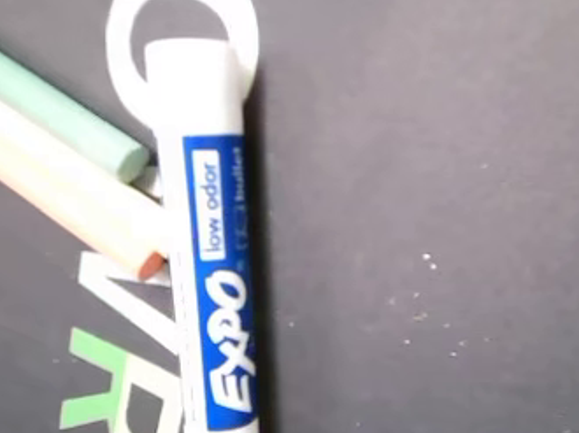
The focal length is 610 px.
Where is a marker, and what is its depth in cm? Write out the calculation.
Pixel: (195, 79)
Edges: (177, 306), (250, 299)
Apparent span = √((250 - 177)² + (306 - 299)²) = 73 px
True span ≈ 1.5 cm
Depth = focal length × true span / apparent span = 610 × 1.5 / 73 = 12.5 cm
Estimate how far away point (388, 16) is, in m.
0.115
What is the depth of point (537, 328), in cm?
12.0
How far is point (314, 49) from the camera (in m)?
0.122
